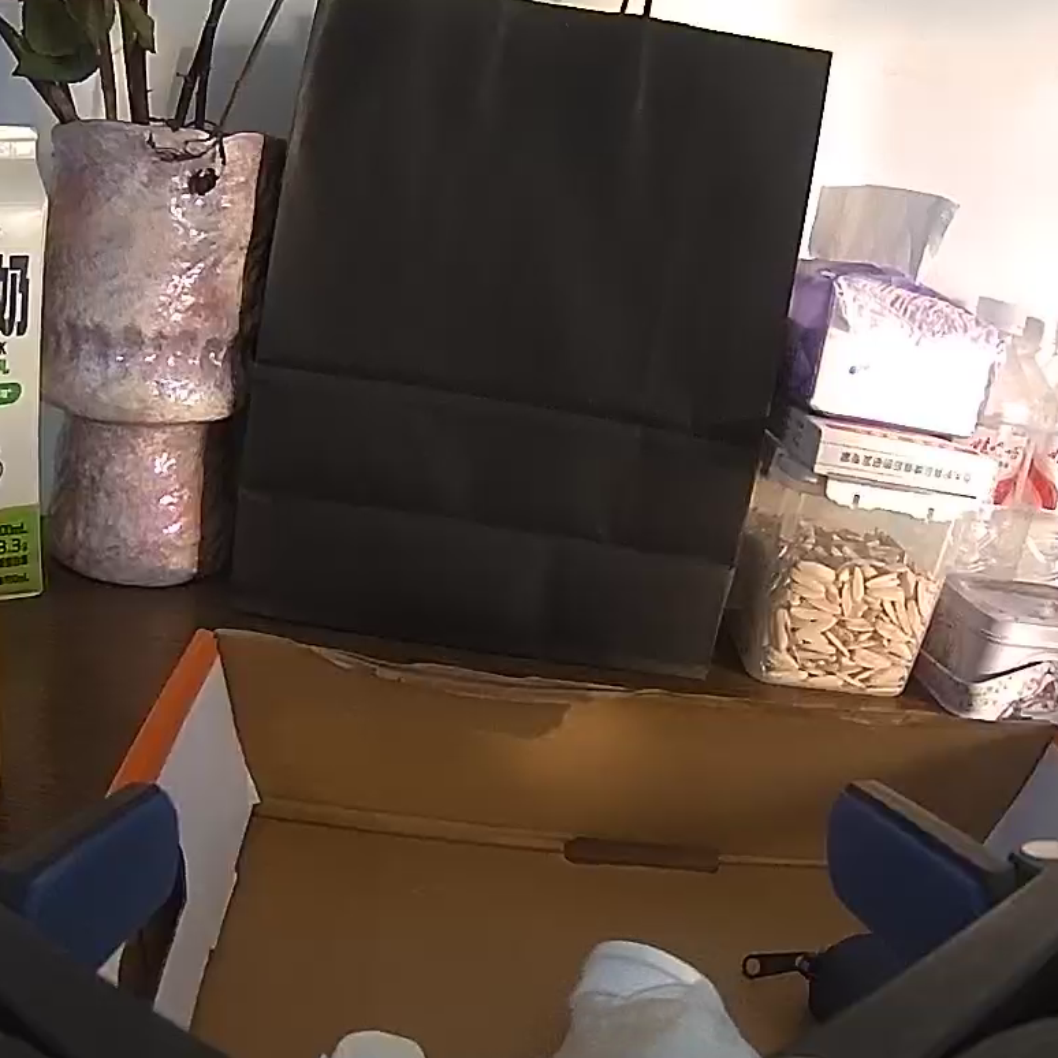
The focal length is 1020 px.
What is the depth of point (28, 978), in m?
0.070
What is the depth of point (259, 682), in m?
0.336
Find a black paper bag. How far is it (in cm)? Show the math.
Pixel: (537, 223)
Endpoints: (266, 281), (777, 368)
Size in pixels = sqrt((777 - 266)^2 + (368 - 281)^2) = 518 px
Real size: about 25.0 cm
Distance from the camera = focal length * real size / size in pixels = 1020 * 25.0 / 518 = 49.2 cm
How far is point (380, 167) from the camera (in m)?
0.462
